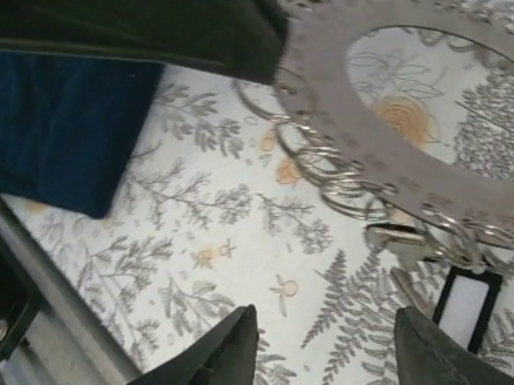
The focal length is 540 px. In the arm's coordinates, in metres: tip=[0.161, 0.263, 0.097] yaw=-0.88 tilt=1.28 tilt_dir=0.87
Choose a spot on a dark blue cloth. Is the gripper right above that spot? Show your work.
Dark blue cloth: pixel (51, 124)
Where the gripper would land: (438, 364)
Error right in the picture ~ -0.257 m
Error up in the picture ~ 0.182 m
Picture right, in the arm's axes = (cos(yaw), sin(yaw)) = (cos(-0.88), sin(-0.88)) = (0.637, -0.771)
Picture up, in the arm's axes = (-sin(yaw), cos(yaw)) = (0.771, 0.637)
Move = error right * picture right + error up * picture up = -0.257 * (0.637, -0.771) + 0.182 * (0.771, 0.637) = (-0.023, 0.314) m
New position = tip + move = (0.161, 0.263) + (-0.023, 0.314) = (0.138, 0.577) m
Distance to move = sqrt((-0.023)**2 + 0.314**2) = 0.315 m
Lined up (within 0.02 m)? 0.315 >= 0.02, so no
